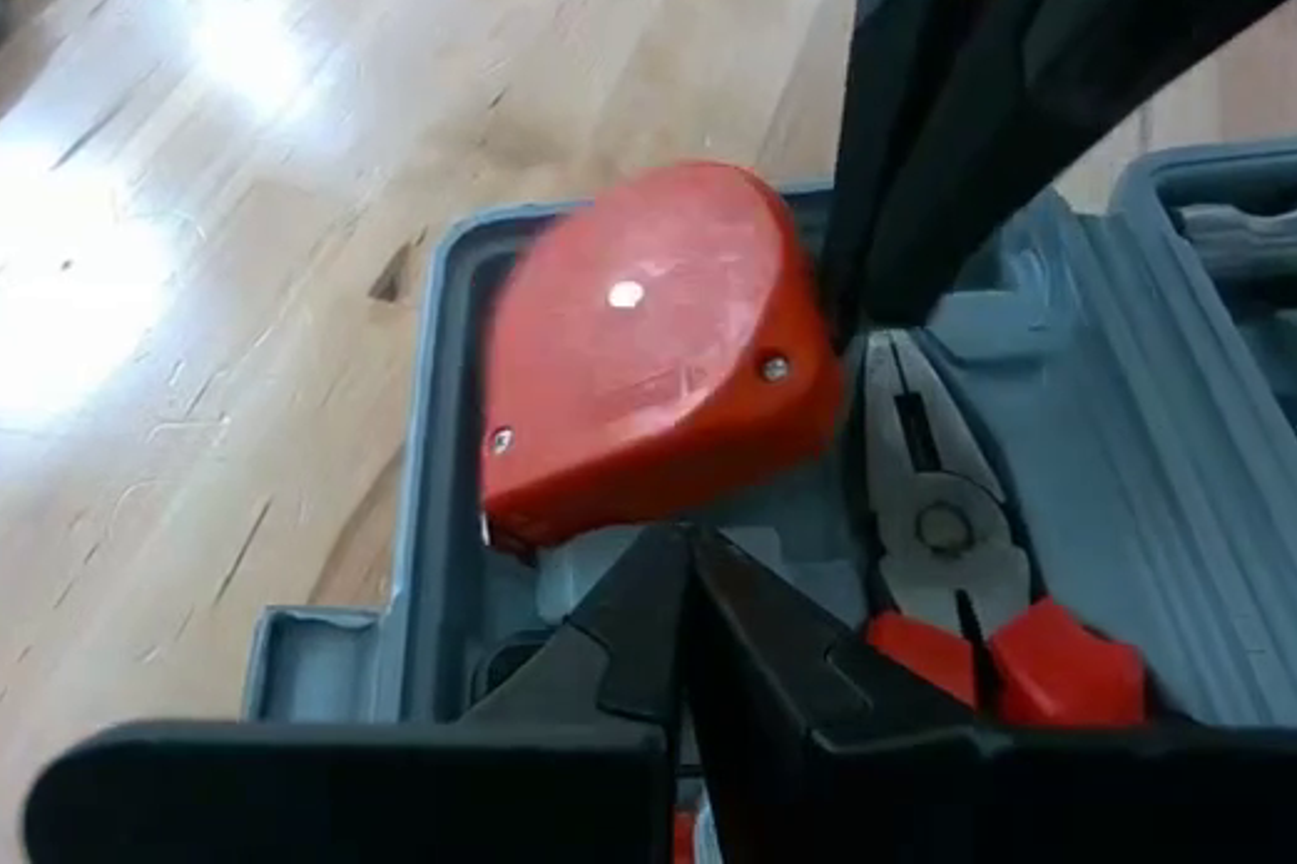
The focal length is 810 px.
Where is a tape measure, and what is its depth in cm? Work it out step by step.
Location: (646, 354)
Edge pixels: (486, 393), (816, 299)
Span in the image = √((816 − 486)² + (393 − 299)²) = 343 px
Actual span ≈ 5.4 cm
Depth = focal length × actual span ÷ span in the image = 810 × 5.4 ÷ 343 = 12.8 cm
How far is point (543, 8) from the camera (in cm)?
23.7
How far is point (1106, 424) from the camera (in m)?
0.133
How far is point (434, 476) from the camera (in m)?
0.140
